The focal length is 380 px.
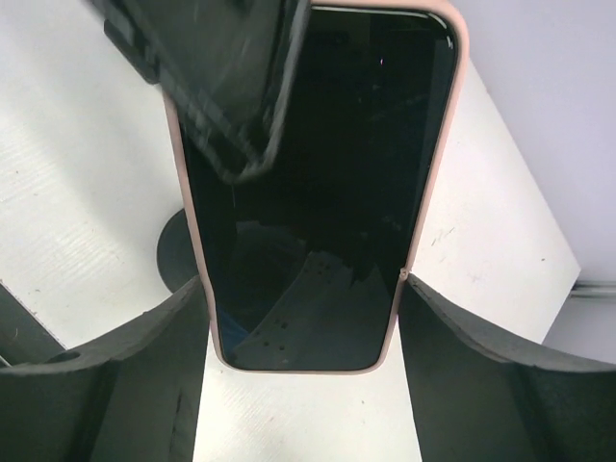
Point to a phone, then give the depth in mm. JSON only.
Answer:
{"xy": [318, 173], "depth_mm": 108}

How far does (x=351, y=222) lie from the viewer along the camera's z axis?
4.63 inches

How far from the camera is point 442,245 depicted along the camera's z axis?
0.55m

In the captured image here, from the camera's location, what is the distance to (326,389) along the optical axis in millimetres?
436

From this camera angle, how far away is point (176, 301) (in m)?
0.11

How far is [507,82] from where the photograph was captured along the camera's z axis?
61.3cm

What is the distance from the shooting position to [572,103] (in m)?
0.57

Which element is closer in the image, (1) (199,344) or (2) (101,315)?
(1) (199,344)

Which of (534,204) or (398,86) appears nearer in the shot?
(398,86)

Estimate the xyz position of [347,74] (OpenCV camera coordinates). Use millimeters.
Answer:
(10, -40, 92)

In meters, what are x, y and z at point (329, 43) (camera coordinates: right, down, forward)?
(0.005, -0.045, 0.087)

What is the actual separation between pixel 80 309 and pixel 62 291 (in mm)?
22

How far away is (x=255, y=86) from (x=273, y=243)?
0.05 metres

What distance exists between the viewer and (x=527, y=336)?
62.5 centimetres

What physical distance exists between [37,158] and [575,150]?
73.3 centimetres

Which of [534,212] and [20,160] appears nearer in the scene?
[20,160]

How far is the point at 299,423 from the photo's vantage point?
0.42 meters

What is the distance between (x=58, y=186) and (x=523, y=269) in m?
0.67
